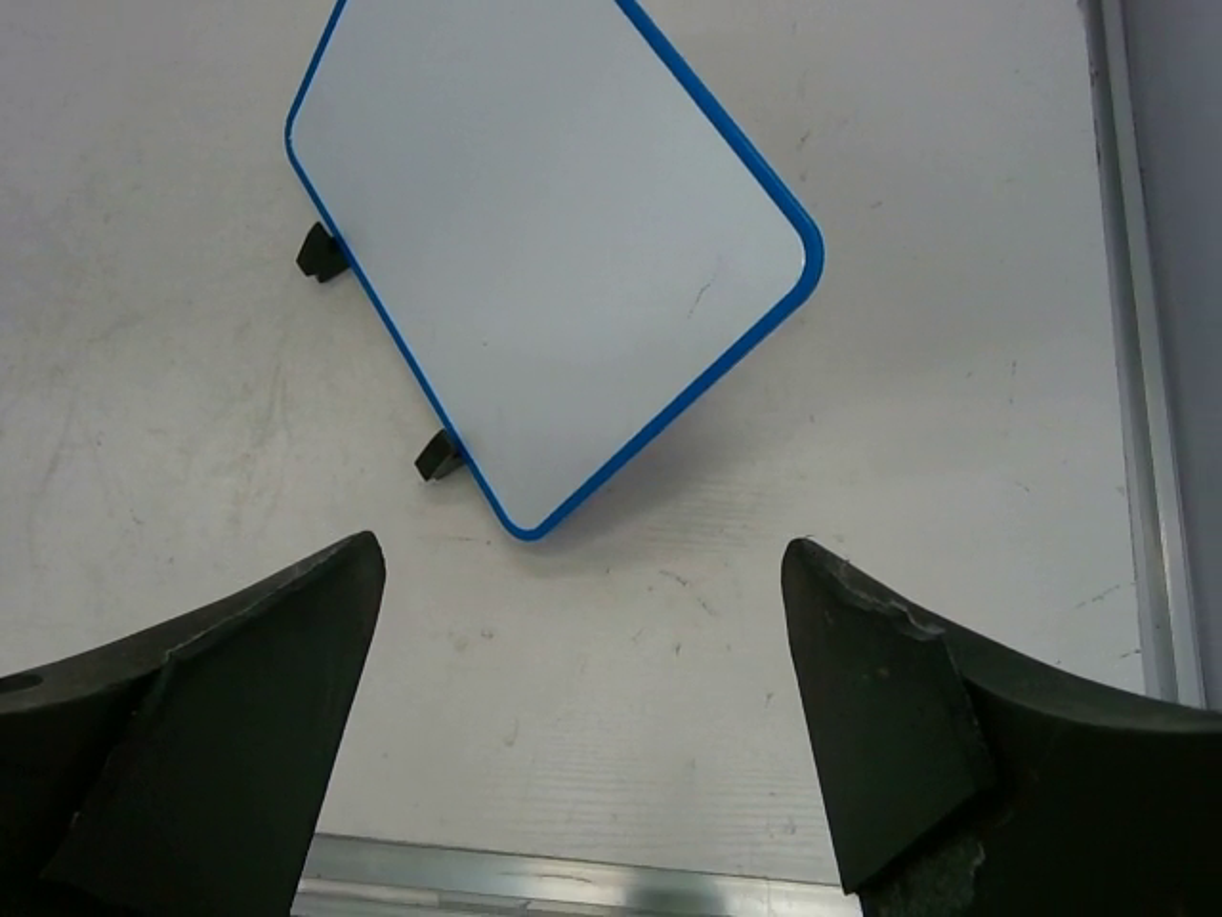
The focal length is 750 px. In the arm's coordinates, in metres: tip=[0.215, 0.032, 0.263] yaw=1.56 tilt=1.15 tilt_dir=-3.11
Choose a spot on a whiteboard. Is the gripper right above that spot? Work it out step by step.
Whiteboard: at (566, 234)
Going straight down, the gripper lands at: (648, 622)
Gap right in the image ≈ -0.030 m
Gap up in the image ≈ 0.163 m
Image right, in the arm's axes = (cos(yaw), sin(yaw)) = (cos(1.56), sin(1.56)) = (0.011, 1.000)
Image up, in the arm's axes = (-sin(yaw), cos(yaw)) = (-1.000, 0.011)
Move = gap right × image right + gap up × image up = -0.030 × (0.011, 1.000) + 0.163 × (-1.000, 0.011) = (-0.163, -0.028) m
Goal = tip + move = (0.215, 0.032) + (-0.163, -0.028) = (0.052, 0.004) m
Length of the move = √((-0.163)² + (-0.028)²) = 0.165 m
Lined up (within 0.02 m)? 0.165 ≥ 0.02, so no
